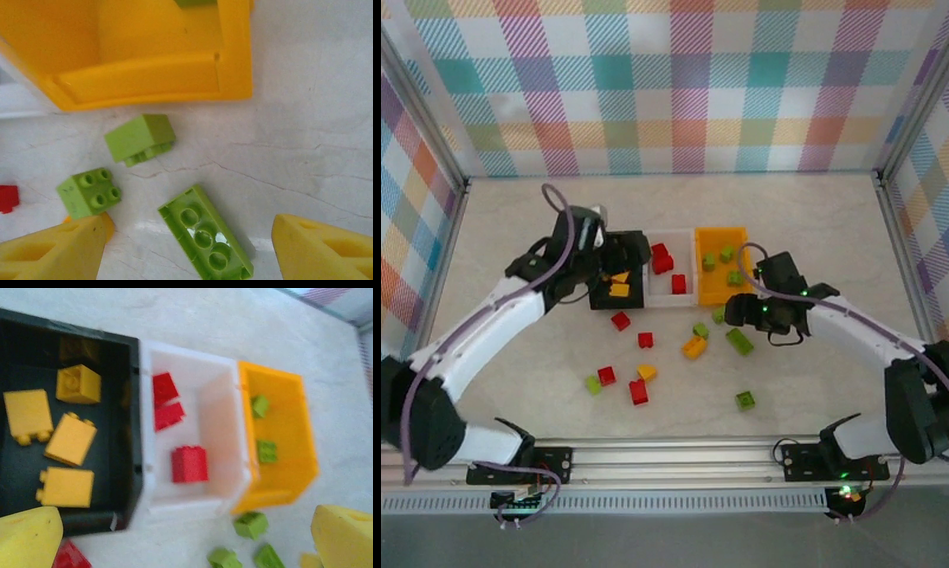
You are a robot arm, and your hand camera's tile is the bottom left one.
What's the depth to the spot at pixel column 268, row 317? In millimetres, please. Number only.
480
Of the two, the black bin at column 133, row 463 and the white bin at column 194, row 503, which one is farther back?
white bin
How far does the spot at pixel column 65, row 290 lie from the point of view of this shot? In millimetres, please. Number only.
292
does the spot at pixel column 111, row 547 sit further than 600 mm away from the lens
No
